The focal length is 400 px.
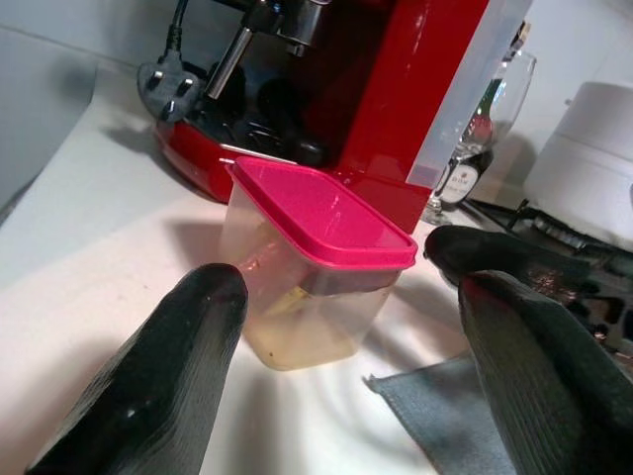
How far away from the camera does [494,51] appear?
1.089 feet

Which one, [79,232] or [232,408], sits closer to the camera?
[232,408]

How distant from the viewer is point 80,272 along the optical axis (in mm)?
190

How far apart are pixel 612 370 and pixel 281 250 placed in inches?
5.02

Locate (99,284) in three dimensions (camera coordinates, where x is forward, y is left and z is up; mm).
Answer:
(187, 104, -21)

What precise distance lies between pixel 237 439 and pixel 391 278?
0.302 ft

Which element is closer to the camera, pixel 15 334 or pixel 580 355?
pixel 580 355

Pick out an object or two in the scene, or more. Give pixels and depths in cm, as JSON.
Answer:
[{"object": "container", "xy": [316, 268], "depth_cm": 15.7}]

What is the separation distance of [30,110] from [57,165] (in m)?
0.227

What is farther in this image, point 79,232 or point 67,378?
point 79,232

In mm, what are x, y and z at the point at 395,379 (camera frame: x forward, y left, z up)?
(201, -37, -70)

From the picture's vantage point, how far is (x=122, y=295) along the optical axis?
0.186 m

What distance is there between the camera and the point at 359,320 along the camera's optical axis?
0.629 ft

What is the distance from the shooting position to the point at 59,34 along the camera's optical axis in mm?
407

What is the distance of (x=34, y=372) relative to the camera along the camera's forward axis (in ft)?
0.452

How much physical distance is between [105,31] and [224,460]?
17.86 inches

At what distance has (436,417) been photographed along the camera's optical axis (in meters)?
0.186

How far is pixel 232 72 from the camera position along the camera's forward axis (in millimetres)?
288
